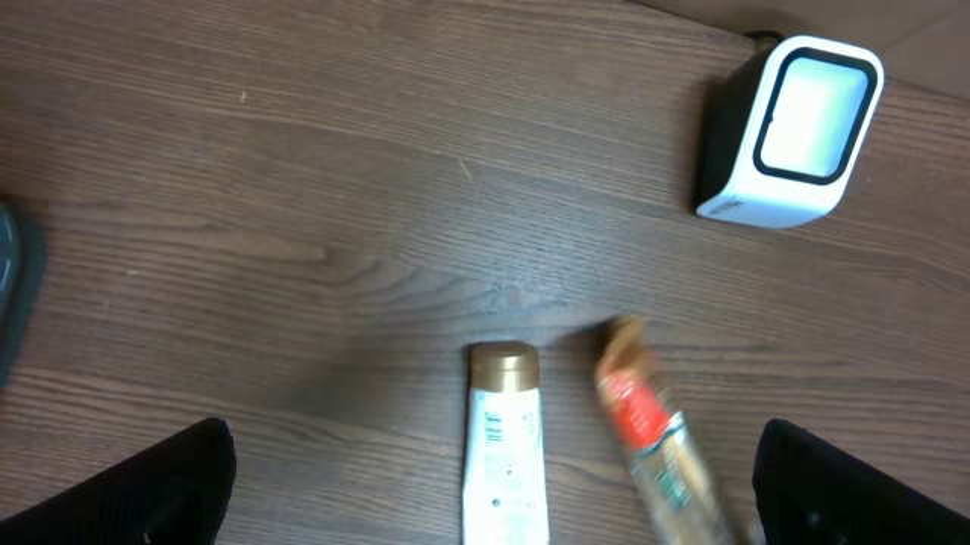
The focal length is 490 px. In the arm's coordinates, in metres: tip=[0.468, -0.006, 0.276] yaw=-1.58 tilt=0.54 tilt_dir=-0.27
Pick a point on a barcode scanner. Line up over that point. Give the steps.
Barcode scanner: at (21, 235)
Where the gripper would land: (427, 341)
Offset right in the picture ≈ -0.284 m
Offset up in the picture ≈ 0.072 m
Picture right, in the arm's axes = (cos(yaw), sin(yaw)) = (cos(-1.58), sin(-1.58)) = (-0.009, -1.000)
Picture up, in the arm's axes = (-sin(yaw), cos(yaw)) = (1.000, -0.009)
Move = offset right · picture right + offset up · picture up = -0.284 · (-0.009, -1.000) + 0.072 · (1.000, -0.009) = (0.075, 0.283) m
Target = tip + move = (0.468, -0.006) + (0.075, 0.283) = (0.543, 0.277) m
Length of the move = √(0.075² + 0.283²) = 0.293 m
Lined up to begin with (within 0.02 m)? 0.293 ≥ 0.02, so no
